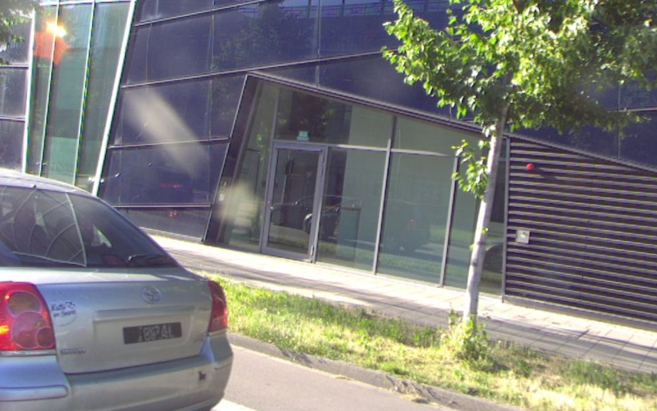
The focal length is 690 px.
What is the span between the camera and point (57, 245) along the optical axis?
3557 millimetres

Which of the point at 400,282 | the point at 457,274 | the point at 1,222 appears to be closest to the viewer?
the point at 1,222

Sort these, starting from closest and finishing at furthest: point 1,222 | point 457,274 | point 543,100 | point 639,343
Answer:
1. point 1,222
2. point 543,100
3. point 639,343
4. point 457,274

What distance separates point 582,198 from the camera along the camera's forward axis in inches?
424

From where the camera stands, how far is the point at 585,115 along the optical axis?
23.0 ft

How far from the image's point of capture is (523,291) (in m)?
11.2

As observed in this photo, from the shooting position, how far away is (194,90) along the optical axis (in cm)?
1487

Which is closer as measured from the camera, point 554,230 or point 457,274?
point 554,230

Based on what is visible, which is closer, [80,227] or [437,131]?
[80,227]

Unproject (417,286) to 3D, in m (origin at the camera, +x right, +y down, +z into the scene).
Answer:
(1.55, 1.38, 12.10)

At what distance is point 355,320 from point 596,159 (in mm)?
4844

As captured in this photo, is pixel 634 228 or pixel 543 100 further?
pixel 634 228

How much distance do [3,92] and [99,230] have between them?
16.5 metres

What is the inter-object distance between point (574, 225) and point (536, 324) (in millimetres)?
1912

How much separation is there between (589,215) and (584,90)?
204 inches

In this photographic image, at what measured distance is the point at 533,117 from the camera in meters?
7.46

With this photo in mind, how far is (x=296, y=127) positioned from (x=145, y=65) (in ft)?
17.4

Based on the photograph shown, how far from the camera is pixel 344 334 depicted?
7727mm

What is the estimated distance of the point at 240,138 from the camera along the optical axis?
14.5 metres

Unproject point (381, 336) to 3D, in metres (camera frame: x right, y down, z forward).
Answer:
(0.61, 1.44, 7.85)

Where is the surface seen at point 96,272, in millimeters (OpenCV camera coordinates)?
(-1117, 312, 3273)

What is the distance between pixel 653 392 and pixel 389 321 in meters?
3.04

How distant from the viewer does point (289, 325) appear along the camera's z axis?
7.71 meters
